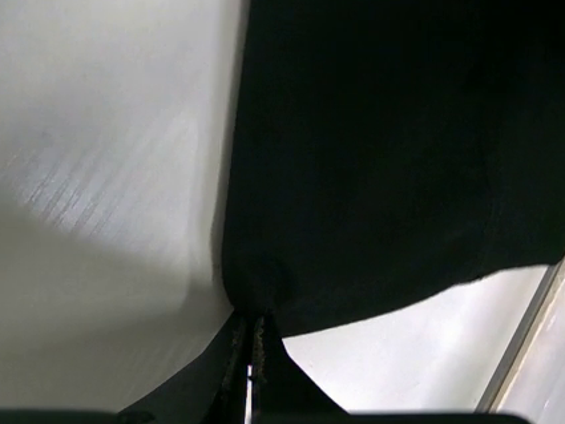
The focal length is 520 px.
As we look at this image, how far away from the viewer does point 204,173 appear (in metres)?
0.127

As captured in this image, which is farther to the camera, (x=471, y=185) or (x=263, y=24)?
(x=471, y=185)

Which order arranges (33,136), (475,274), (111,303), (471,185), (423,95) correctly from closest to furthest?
(33,136), (111,303), (423,95), (471,185), (475,274)

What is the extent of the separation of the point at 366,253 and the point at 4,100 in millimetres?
110

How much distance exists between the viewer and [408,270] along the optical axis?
0.592 ft

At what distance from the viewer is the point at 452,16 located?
0.166 m

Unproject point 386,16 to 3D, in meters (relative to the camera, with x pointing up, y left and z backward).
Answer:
(0.053, -0.028, -0.148)

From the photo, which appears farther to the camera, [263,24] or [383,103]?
[383,103]

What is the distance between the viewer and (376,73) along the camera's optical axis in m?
0.152

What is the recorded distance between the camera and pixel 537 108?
211 millimetres

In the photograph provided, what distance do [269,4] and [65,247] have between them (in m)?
0.071

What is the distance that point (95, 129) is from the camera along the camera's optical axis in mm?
106

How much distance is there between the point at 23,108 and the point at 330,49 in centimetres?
7.7

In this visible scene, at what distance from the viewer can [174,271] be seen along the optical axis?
0.422ft

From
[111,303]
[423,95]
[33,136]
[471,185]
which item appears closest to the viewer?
[33,136]

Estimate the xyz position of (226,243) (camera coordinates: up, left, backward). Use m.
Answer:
(-0.008, 0.014, -0.135)

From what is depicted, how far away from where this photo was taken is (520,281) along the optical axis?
320 mm

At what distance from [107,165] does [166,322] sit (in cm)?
4.4

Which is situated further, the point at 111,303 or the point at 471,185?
the point at 471,185

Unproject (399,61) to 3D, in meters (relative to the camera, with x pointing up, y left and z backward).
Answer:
(0.043, -0.034, -0.156)

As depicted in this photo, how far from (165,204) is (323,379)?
100 millimetres

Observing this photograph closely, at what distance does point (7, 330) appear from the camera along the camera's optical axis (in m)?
0.102

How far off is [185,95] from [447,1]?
91mm
